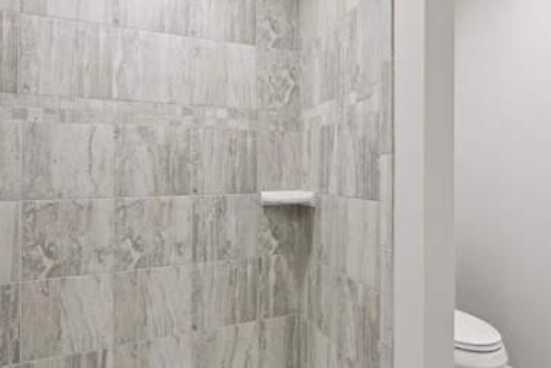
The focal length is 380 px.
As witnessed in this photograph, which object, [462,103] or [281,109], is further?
[462,103]

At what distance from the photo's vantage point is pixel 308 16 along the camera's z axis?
1.71 metres

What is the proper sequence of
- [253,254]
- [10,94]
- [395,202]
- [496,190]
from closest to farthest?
[395,202]
[10,94]
[253,254]
[496,190]

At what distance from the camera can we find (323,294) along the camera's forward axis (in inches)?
63.2

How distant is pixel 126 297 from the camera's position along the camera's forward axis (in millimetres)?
1620

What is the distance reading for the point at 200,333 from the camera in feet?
5.61

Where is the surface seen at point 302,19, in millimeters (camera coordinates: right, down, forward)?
(140, -787, 1775)

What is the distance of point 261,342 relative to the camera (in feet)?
5.88

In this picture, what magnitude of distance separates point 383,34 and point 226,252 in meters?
1.13

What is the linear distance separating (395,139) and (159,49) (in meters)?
1.08

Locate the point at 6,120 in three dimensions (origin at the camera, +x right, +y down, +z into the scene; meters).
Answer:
(-0.97, -0.23, 1.48)

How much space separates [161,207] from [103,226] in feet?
0.73

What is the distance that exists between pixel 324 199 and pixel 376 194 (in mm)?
393

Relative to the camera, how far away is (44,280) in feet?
5.04

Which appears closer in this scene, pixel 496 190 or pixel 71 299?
pixel 71 299

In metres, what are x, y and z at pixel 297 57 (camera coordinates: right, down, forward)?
(0.12, -0.62, 1.81)

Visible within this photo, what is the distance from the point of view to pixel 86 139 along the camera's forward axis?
156 centimetres

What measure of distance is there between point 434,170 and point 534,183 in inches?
55.4

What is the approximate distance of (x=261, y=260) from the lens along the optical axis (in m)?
1.79

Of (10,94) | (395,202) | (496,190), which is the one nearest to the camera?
(395,202)

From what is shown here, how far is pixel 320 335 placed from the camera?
5.33ft

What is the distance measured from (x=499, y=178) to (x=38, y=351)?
7.97 ft

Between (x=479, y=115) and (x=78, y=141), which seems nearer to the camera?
(x=78, y=141)
